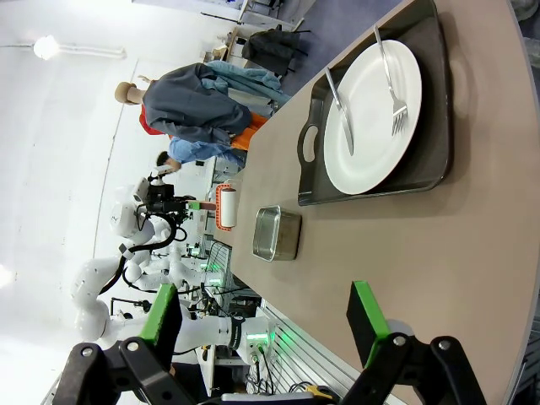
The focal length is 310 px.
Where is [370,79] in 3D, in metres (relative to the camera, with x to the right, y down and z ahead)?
(0.168, -0.215, 0.468)

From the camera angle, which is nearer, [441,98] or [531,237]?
[531,237]

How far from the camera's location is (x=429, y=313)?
30.0 centimetres

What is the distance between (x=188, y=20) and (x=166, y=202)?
4106 mm

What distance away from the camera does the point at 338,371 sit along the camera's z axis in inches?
25.81

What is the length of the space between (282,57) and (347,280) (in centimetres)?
298.1

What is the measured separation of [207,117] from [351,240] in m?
1.59

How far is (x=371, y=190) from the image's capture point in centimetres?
44.4

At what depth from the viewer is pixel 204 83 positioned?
192.2cm

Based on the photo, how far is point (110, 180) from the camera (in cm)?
418.1

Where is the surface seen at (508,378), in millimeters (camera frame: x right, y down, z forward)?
(214, 154, 183)

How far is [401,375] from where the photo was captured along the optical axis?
0.09 metres

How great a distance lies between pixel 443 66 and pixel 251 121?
1.79 m

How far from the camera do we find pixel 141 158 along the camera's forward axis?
172.32 inches

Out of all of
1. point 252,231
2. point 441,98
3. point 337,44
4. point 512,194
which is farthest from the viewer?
point 337,44

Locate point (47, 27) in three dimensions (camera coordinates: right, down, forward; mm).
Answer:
(-3361, -2707, 3116)

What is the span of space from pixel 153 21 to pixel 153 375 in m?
4.88

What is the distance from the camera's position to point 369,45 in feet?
1.63

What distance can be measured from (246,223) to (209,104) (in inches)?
41.61

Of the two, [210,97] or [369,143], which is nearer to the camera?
[369,143]

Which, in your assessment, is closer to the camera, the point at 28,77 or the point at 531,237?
the point at 531,237

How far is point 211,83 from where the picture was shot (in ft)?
6.39

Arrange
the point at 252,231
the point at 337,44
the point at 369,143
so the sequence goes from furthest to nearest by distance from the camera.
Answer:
1. the point at 337,44
2. the point at 252,231
3. the point at 369,143
